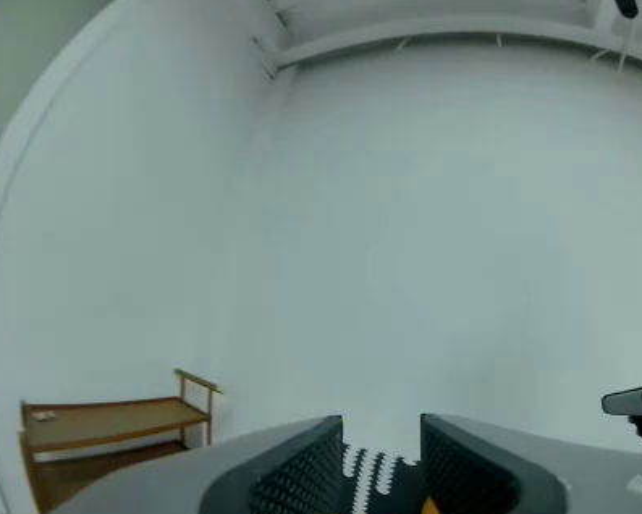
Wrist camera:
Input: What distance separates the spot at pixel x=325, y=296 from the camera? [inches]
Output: The camera is 37.3 inches from the spot at pixel x=325, y=296.
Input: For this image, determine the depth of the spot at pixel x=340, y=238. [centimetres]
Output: I'd say 100.4 centimetres.
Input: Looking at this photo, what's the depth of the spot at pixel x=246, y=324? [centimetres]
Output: 108.7 centimetres from the camera.
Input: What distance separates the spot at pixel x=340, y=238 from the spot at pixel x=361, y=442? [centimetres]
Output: ~78.5 centimetres
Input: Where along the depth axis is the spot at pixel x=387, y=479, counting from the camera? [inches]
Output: Approximately 22.0 inches.
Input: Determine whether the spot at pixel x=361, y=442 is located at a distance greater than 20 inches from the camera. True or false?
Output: true
